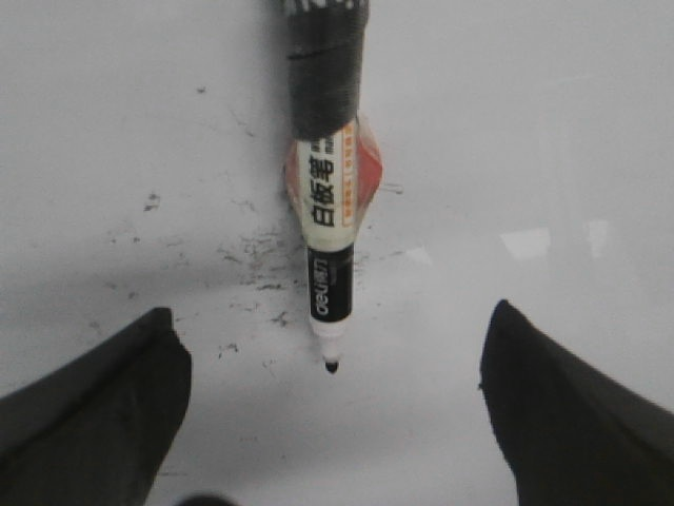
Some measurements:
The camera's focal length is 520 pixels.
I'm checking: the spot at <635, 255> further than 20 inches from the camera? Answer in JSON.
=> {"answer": false}
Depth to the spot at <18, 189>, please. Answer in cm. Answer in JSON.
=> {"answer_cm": 16.0}
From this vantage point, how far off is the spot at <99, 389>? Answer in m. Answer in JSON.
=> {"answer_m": 0.081}
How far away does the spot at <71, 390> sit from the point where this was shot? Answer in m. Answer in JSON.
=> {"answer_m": 0.078}
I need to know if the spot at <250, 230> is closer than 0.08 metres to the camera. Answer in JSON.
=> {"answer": false}
